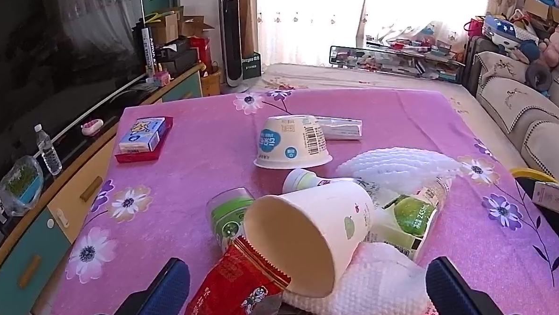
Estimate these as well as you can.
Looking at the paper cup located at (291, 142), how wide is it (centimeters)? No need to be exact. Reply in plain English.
The paper cup located at (291, 142) measures 8 centimeters across.
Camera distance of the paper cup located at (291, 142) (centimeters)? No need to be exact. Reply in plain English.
The paper cup located at (291, 142) sits 31 centimeters from the camera.
